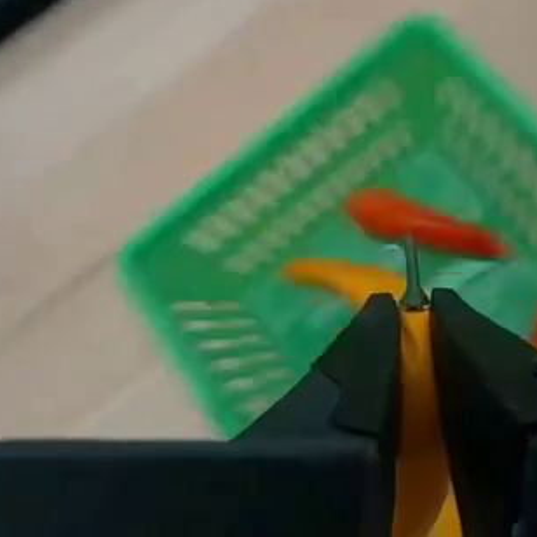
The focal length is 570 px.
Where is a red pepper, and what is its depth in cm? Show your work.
Location: (391, 217)
Edge pixels: (347, 199), (491, 257)
Size in the image = sqrt((491 - 347)^2 + (257 - 199)^2) = 155 px
True size ≈ 5.3 cm
Distance from the camera = focal length * true size / size in the image = 570 * 5.3 / 155 = 19.5 cm
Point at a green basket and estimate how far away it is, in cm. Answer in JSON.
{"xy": [414, 126], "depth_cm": 19.0}
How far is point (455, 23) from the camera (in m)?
0.217
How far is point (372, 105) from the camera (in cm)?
17.1
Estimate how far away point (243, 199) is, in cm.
16.6
